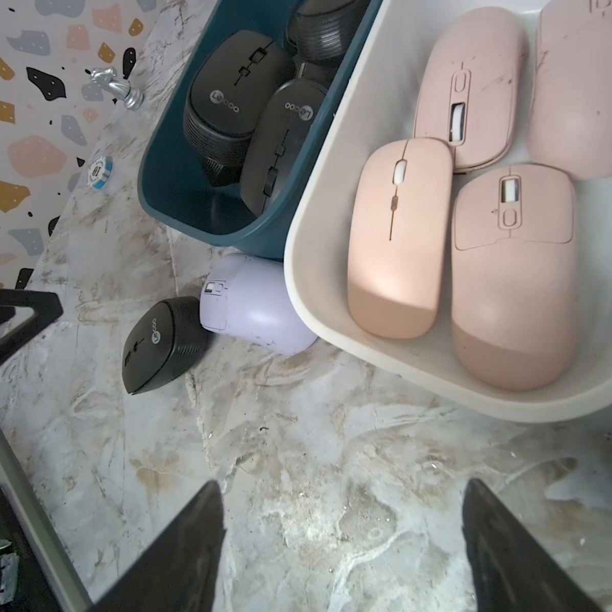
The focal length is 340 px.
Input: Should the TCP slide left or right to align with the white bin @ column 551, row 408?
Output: right
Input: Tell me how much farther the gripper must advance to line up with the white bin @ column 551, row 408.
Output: 2.5 cm.
